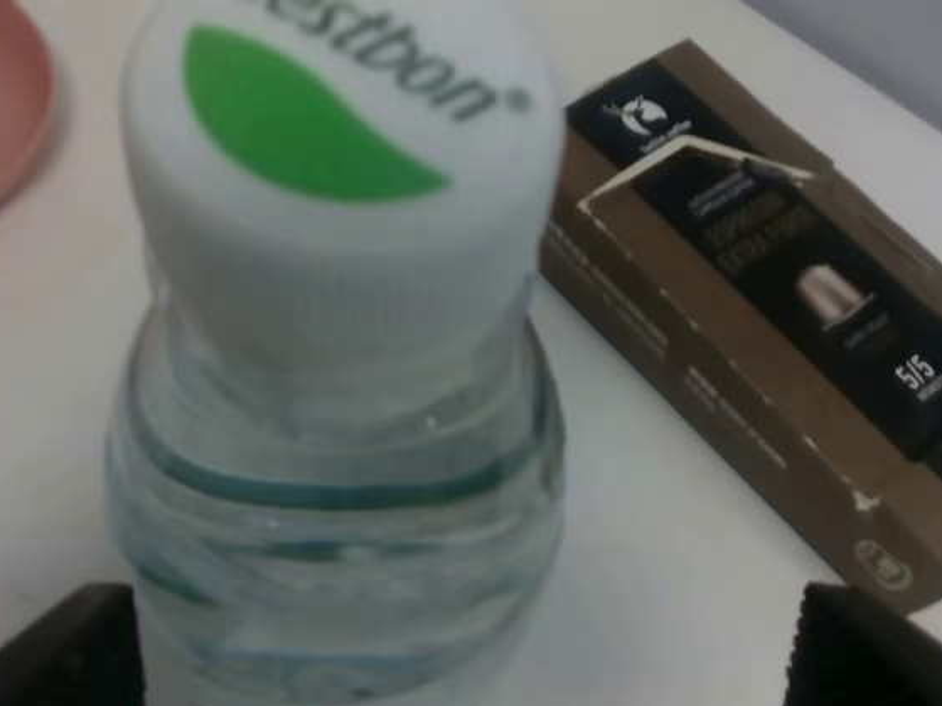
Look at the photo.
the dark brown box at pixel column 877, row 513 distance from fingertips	140 mm
